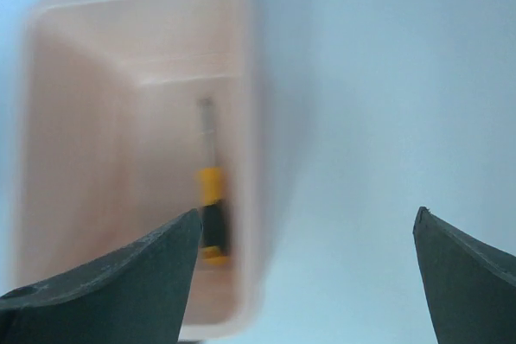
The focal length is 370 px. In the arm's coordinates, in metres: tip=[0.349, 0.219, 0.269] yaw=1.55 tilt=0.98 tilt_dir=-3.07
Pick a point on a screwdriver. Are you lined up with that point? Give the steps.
Screwdriver: pixel (212, 202)
Going straight down, the gripper lands at: (340, 212)
Offset right in the image ~ -0.138 m
Offset up in the image ~ 0.010 m
Image right, in the arm's axes = (cos(yaw), sin(yaw)) = (cos(1.55), sin(1.55)) = (0.021, 1.000)
Image up, in the arm's axes = (-sin(yaw), cos(yaw)) = (-1.000, 0.021)
Move = offset right * image right + offset up * image up = -0.138 * (0.021, 1.000) + 0.010 * (-1.000, 0.021) = (-0.013, -0.138) m
New position = tip + move = (0.349, 0.219) + (-0.013, -0.138) = (0.336, 0.081) m
Distance to move = sqrt((-0.013)**2 + (-0.138)**2) = 0.139 m
Lined up (within 0.02 m)? 0.139 >= 0.02, so no
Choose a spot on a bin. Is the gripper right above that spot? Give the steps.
Bin: pixel (114, 143)
Going straight down, the gripper lands at: (340, 212)
Offset right in the image ~ -0.259 m
Offset up in the image ~ 0.079 m
Image right, in the arm's axes = (cos(yaw), sin(yaw)) = (cos(1.55), sin(1.55)) = (0.021, 1.000)
Image up, in the arm's axes = (-sin(yaw), cos(yaw)) = (-1.000, 0.021)
Move = offset right * image right + offset up * image up = -0.259 * (0.021, 1.000) + 0.079 * (-1.000, 0.021) = (-0.084, -0.257) m
New position = tip + move = (0.349, 0.219) + (-0.084, -0.257) = (0.265, -0.038) m
Distance to move = sqrt((-0.084)**2 + (-0.257)**2) = 0.270 m
Lined up (within 0.02 m)? 0.270 >= 0.02, so no
